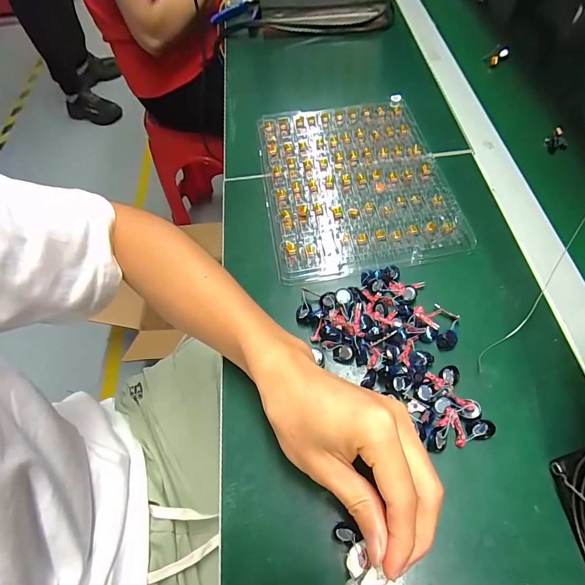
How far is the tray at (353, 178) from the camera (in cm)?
40.0
